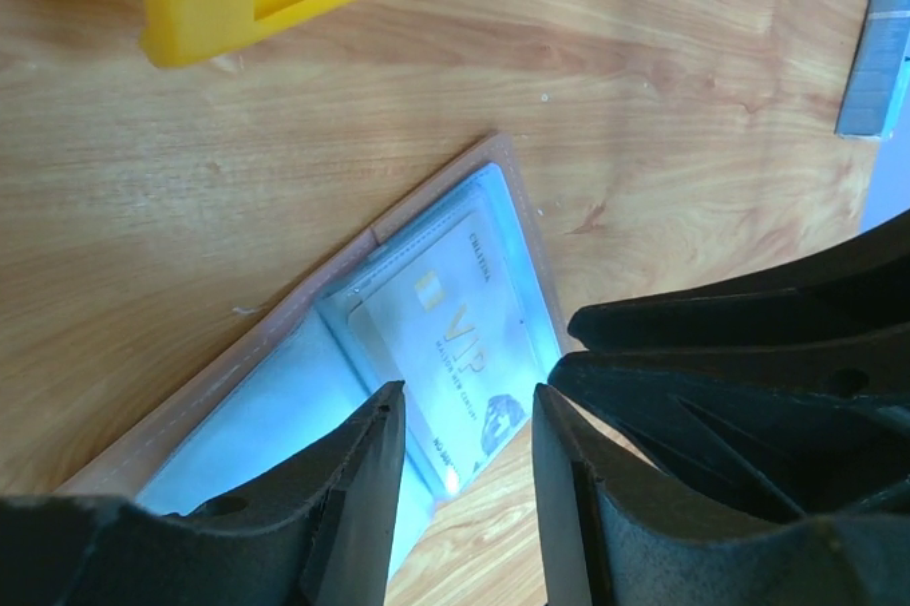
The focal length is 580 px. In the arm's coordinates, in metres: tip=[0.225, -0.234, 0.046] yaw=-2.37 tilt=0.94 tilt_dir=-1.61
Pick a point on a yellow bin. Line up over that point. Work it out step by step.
Yellow bin: pixel (175, 34)
Spot straight below the gripper: (392, 363)
Gap right in the picture ≈ -0.061 m
Gap up in the picture ≈ 0.078 m
Picture right, in the arm's axes = (cos(yaw), sin(yaw)) = (cos(-2.37), sin(-2.37)) = (-0.717, -0.697)
Picture up, in the arm's axes = (-sin(yaw), cos(yaw)) = (0.697, -0.717)
Move = gap right · picture right + gap up · picture up = -0.061 · (-0.717, -0.697) + 0.078 · (0.697, -0.717) = (0.098, -0.013) m
New position = tip + move = (0.225, -0.234) + (0.098, -0.013) = (0.323, -0.247) m
Distance to move = √(0.098² + (-0.013)²) = 0.099 m
Lined up already (within 0.02 m)? 0.099 ≥ 0.02, so no
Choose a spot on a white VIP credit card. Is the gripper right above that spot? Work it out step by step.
White VIP credit card: pixel (435, 324)
Spot straight below the gripper: (392, 363)
Gap right in the picture ≈ 0.016 m
Gap up in the picture ≈ 0.009 m
Picture right, in the arm's axes = (cos(yaw), sin(yaw)) = (cos(-2.37), sin(-2.37)) = (-0.717, -0.697)
Picture up, in the arm's axes = (-sin(yaw), cos(yaw)) = (0.697, -0.717)
Move = gap right · picture right + gap up · picture up = 0.016 · (-0.717, -0.697) + 0.009 · (0.697, -0.717) = (-0.005, -0.018) m
New position = tip + move = (0.225, -0.234) + (-0.005, -0.018) = (0.220, -0.252) m
Distance to move = √((-0.005)² + (-0.018)²) = 0.019 m
Lined up (within 0.02 m)? 0.019 < 0.02, so yes
